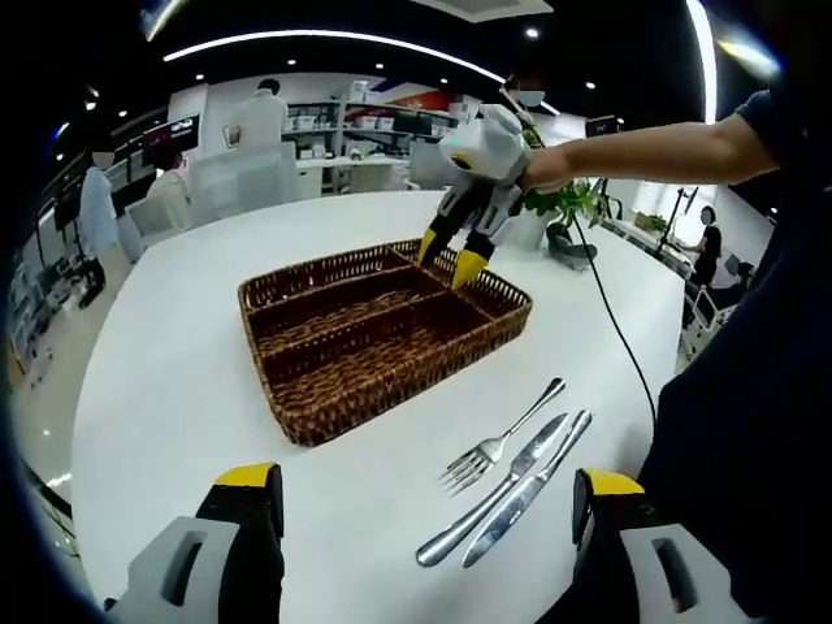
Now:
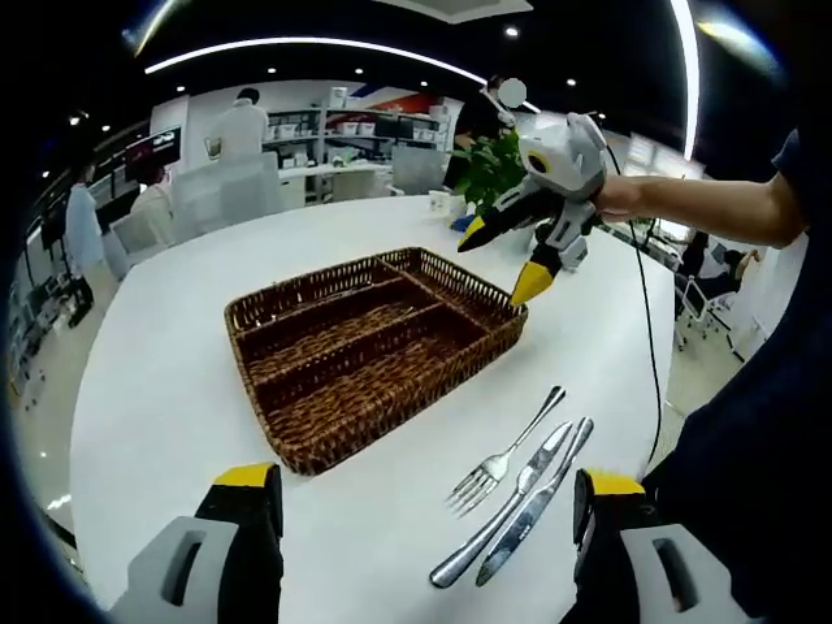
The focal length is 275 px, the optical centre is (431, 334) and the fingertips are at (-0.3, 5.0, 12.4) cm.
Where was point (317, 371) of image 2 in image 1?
[324, 348]
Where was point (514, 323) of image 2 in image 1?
[517, 313]
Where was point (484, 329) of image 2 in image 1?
[487, 317]
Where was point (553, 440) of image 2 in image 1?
[549, 429]
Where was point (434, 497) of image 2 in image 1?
[429, 476]
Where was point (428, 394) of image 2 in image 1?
[428, 375]
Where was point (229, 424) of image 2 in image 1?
[235, 398]
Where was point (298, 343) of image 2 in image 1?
[307, 323]
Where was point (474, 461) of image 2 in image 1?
[470, 443]
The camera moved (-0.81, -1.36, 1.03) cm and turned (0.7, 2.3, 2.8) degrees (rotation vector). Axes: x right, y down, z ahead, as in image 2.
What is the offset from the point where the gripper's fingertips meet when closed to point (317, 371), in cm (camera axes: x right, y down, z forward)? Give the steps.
In image 1: (324, 348)
Lens distortion: too large to triangulate
Depth by eye ~ 25.9 cm
Right of the camera ~ -11.4 cm
Down from the camera ~ 3.7 cm
From the fingertips = (right, down, depth) - fingertips = (-11.4, 3.7, 25.9) - (-0.3, 5.0, 12.4) = (-11.1, -1.3, 13.5) cm
Would the fingertips close on that exact spot? no
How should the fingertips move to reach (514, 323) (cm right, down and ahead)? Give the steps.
In image 1: (517, 313)
Lens distortion: too large to triangulate
Depth by eye ~ 33.8 cm
Right of the camera ~ 10.6 cm
Down from the camera ~ -1.5 cm
From the fingertips = (right, down, depth) - fingertips = (10.6, -1.5, 33.8) - (-0.3, 5.0, 12.4) = (10.9, -6.5, 21.4) cm
Would the fingertips close on that exact spot? no
